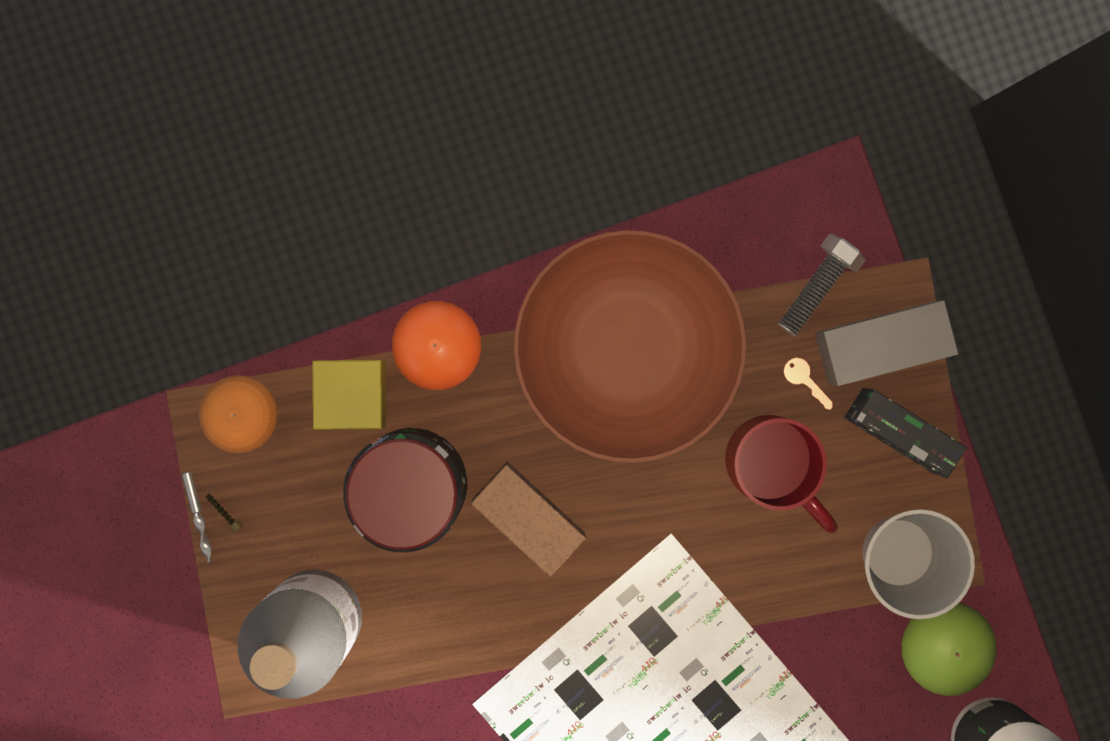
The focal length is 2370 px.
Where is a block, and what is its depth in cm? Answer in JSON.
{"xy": [886, 343], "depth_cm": 183.8}
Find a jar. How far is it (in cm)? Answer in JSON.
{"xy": [405, 489], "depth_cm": 174.8}
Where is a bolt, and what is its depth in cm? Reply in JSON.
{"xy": [821, 281], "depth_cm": 187.8}
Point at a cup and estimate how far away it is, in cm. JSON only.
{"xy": [918, 563], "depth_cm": 189.7}
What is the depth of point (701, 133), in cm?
254.0
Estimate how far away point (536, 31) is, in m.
2.538
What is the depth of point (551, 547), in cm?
183.5
